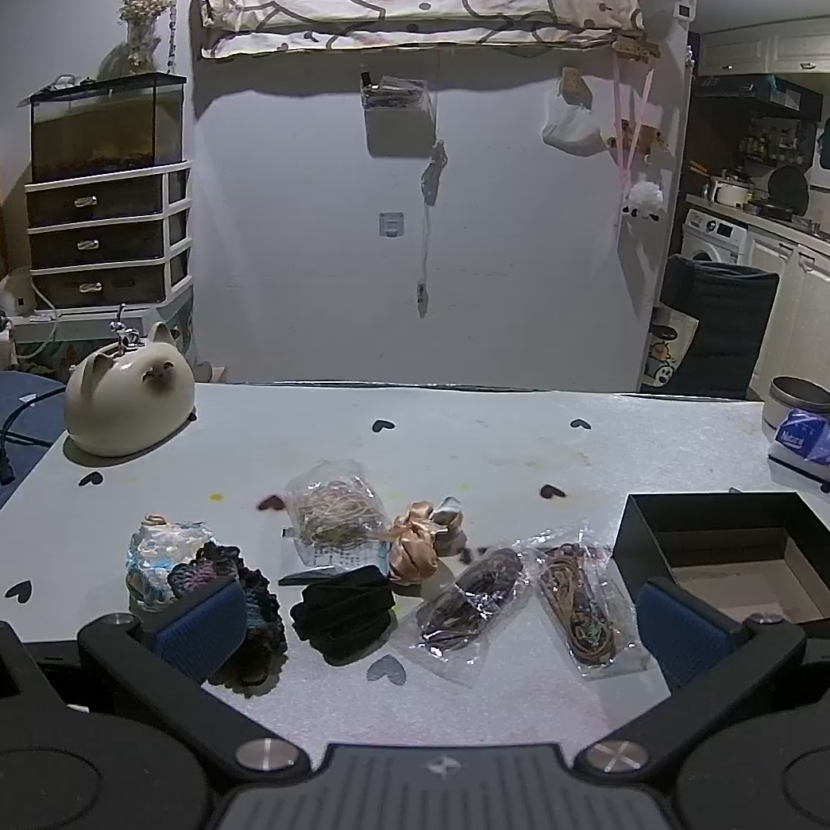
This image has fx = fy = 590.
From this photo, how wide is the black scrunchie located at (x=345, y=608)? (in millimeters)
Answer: 82
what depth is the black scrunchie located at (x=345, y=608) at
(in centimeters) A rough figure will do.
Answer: 43
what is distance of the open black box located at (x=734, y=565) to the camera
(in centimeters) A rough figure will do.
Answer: 54
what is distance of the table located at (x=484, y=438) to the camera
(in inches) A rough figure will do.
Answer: 29
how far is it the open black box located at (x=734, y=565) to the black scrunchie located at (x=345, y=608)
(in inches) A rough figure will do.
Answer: 15
